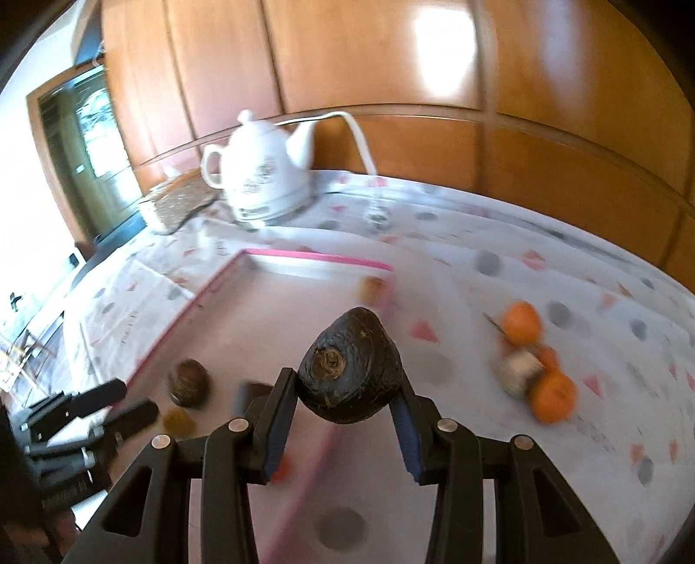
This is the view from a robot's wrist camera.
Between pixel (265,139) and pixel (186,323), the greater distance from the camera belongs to pixel (265,139).
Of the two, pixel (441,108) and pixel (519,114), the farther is pixel (441,108).
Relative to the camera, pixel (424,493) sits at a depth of 130 millimeters.
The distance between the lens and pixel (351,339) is 105 millimeters.
